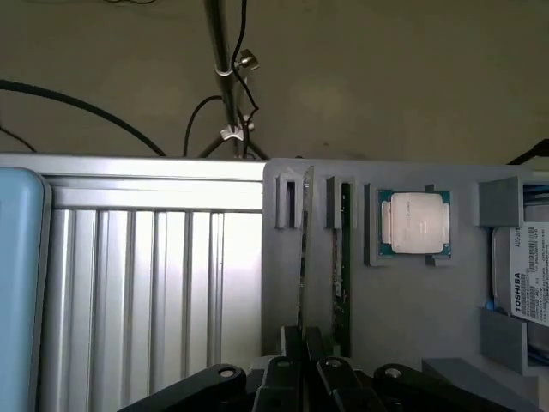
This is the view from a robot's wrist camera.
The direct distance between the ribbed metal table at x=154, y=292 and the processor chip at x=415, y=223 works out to 0.187 m.
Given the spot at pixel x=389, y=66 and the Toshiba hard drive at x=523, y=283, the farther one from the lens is the spot at pixel x=389, y=66.
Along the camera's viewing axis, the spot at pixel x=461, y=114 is 1.172 m out.
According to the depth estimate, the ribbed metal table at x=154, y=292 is 0.238 m from the camera.
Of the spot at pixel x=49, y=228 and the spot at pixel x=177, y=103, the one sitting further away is the spot at pixel x=177, y=103.
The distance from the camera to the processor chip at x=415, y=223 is 0.228 m.
